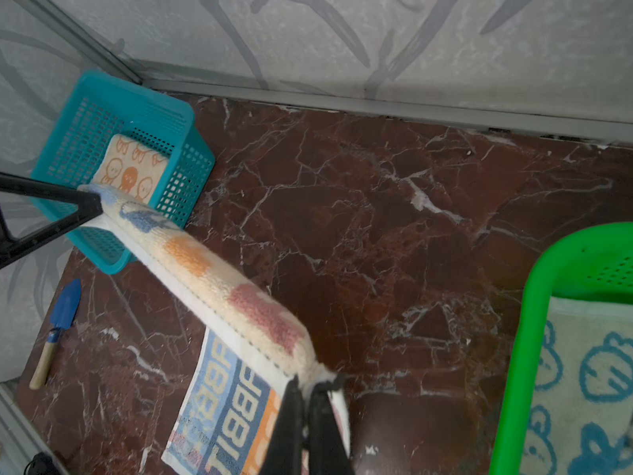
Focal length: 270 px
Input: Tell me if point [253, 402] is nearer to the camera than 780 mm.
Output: Yes.
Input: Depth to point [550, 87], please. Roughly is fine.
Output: 319 mm.
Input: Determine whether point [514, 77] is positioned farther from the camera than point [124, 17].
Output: No.
